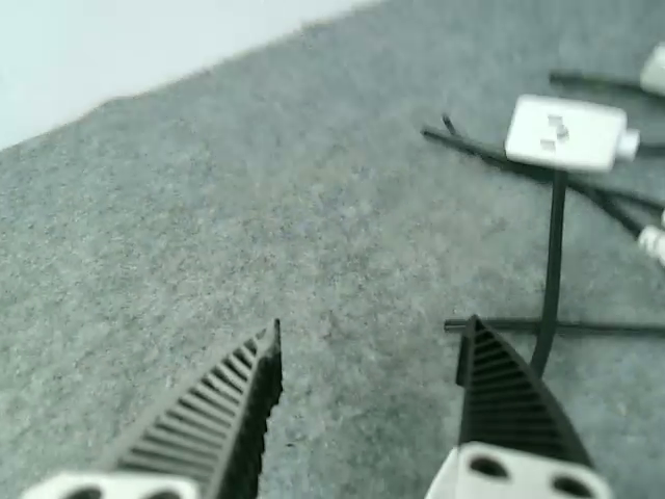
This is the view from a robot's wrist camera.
How far does the rounded socket located at (565, 132) lie from the point of view of this shot? Tell me briefly. It's about 0.228 meters away.
Say the depth of the point at (452, 356). Tell me briefly. Somewhere near 0.195 meters.
Can you tell if the point at (482, 435) is closer to the camera than the point at (376, 372)? Yes.
what depth is the point at (160, 133) at
Tell me briefly. The depth is 0.364 meters.
